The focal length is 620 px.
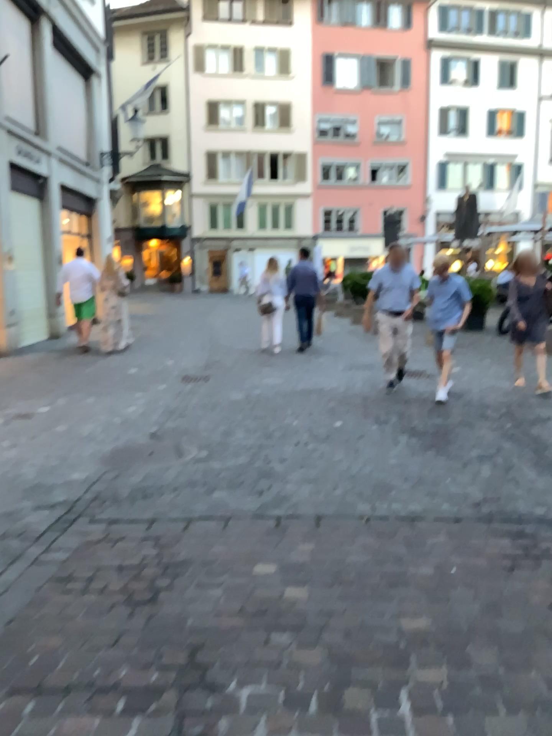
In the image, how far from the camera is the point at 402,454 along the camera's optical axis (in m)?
4.24

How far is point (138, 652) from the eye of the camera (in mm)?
2121

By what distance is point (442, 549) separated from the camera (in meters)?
2.82

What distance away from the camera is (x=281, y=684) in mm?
1916

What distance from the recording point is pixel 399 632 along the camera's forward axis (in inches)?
85.2

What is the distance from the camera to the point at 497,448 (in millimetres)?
4324

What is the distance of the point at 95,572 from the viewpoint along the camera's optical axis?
107 inches

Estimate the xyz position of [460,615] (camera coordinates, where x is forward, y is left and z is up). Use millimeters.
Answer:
(2271, -682, -941)

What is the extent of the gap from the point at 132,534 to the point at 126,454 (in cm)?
144

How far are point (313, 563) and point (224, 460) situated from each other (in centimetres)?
166

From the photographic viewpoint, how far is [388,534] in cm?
299

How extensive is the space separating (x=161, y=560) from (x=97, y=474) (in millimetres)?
1443

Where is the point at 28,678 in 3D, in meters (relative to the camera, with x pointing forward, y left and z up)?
(2.03, 0.81, -1.05)

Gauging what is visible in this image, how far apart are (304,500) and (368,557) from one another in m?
0.77

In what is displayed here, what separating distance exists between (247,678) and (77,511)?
5.99ft

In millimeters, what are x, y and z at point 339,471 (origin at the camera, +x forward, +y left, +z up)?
(3930, -411, -711)

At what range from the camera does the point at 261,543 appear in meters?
2.92

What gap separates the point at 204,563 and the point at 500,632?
1.25 meters
